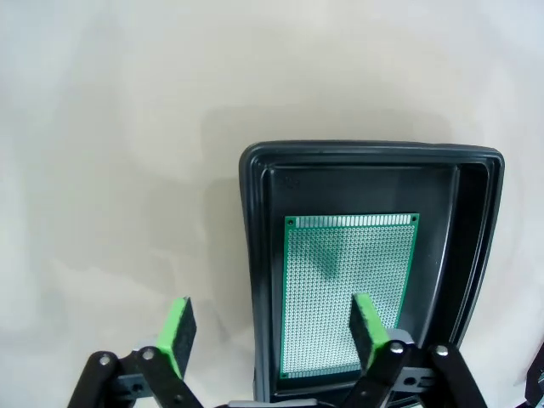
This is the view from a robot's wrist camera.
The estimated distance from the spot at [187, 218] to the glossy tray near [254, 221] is forty-eight millimetres.
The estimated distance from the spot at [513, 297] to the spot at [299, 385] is two hundred four millimetres.
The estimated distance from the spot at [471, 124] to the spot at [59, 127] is two hundred forty millimetres.
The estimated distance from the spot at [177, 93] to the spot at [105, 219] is seventy-eight millimetres.
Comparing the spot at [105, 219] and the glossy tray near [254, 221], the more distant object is the spot at [105, 219].
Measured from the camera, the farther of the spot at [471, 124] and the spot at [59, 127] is the spot at [471, 124].
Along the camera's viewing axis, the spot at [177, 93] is one hundred thirty-eight millimetres out.
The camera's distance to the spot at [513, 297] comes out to two hundred seven millimetres.
